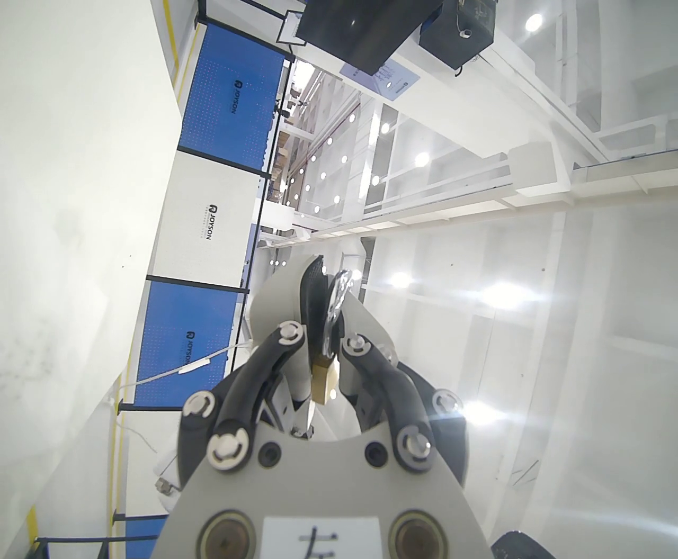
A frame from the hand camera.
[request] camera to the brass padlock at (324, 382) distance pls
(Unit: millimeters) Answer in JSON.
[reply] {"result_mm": 119}
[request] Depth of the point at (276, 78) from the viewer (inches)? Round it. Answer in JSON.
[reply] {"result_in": 112}
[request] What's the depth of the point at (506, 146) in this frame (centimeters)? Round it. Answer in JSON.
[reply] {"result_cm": 381}
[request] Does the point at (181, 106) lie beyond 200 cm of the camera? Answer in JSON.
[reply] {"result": true}
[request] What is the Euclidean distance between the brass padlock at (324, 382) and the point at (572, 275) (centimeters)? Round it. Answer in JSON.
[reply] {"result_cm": 540}
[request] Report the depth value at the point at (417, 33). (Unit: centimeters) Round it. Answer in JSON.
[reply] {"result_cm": 277}
